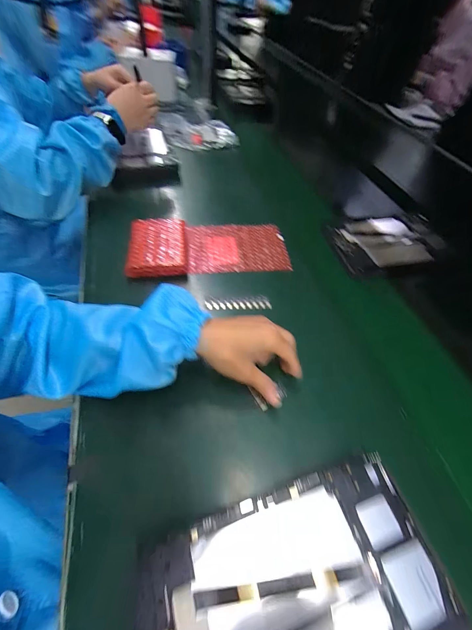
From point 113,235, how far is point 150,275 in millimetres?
153

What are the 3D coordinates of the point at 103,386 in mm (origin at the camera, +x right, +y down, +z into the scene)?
(-147, 80, 288)

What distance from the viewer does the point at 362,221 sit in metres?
0.556

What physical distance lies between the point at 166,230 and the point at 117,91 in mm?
415

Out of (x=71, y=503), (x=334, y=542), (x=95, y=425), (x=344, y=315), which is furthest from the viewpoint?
(x=344, y=315)

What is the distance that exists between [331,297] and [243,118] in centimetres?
96.4

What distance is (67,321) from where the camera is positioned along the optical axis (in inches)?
11.07

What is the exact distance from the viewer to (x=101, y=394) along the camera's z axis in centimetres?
29.0

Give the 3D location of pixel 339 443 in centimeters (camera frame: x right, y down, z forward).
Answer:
(12.0, 15.0, 29.7)

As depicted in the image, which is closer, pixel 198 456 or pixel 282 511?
pixel 282 511

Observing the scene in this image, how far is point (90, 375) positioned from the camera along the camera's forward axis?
286mm

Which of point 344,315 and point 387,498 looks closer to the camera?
point 387,498

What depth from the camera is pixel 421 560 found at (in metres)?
0.215

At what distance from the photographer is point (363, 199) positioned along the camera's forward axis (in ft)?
2.699

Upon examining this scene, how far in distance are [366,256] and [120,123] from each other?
53.9cm

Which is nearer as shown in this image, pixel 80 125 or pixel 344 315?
pixel 344 315

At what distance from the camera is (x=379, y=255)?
1.608ft

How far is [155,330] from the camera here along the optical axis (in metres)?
0.252

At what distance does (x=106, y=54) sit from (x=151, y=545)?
1.588 meters

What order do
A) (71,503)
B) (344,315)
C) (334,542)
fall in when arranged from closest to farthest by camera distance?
1. (334,542)
2. (71,503)
3. (344,315)

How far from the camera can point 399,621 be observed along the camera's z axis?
0.193m

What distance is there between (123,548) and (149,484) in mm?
54

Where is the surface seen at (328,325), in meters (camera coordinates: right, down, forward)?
(0.149, 0.019, 0.421)
